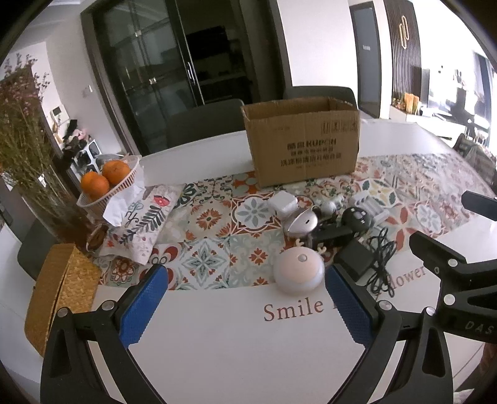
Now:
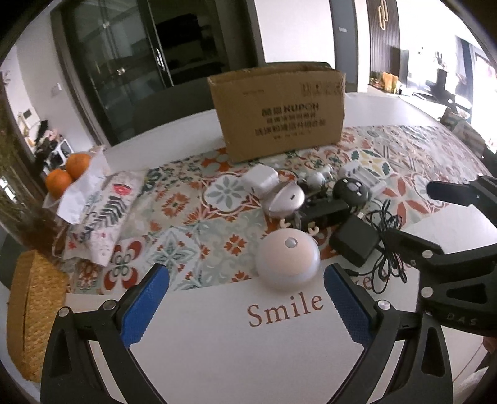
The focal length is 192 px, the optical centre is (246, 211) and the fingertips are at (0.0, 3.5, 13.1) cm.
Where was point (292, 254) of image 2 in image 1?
[302, 267]
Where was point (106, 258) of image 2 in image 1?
[146, 258]
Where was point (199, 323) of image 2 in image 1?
[223, 316]
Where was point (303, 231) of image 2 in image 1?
[313, 249]
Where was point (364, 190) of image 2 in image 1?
[368, 218]
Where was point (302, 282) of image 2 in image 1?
[308, 289]
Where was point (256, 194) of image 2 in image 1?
[278, 216]
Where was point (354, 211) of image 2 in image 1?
[357, 236]
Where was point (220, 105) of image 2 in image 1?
[252, 138]
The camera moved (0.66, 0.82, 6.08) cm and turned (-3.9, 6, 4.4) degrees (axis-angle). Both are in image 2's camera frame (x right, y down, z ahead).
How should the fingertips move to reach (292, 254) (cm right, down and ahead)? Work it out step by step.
Same point in image 1: (302, 267)
Lens distortion: small
With the camera's turn undone = (302, 267) rotated by (3.9, -6, -4.4) degrees = (283, 248)
Shift in x = 283 - 292 = -9 px, too small to triangulate
Depth by eye ≈ 18.6 cm
Right of the camera ≈ 4.6 cm
Down from the camera ≈ 4.4 cm
From the fingertips = (right, down, depth) - fingertips = (4.6, 4.4, 18.6) - (0.0, 3.5, 13.1) = (4.6, 0.9, 5.5) cm
Would closing now pinch that exact spot? no
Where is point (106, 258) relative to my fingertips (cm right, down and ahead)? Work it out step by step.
Same point in image 1: (146, 258)
Lens distortion: too large to triangulate
Depth by eye ≈ 22.4 cm
Right of the camera ≈ -20.9 cm
Down from the camera ≈ 7.0 cm
From the fingertips = (right, down, depth) - fingertips = (-20.9, 7.0, 22.4) - (0.0, 3.5, 13.1) = (-20.9, 3.5, 9.3) cm
Would closing now pinch that exact spot? no
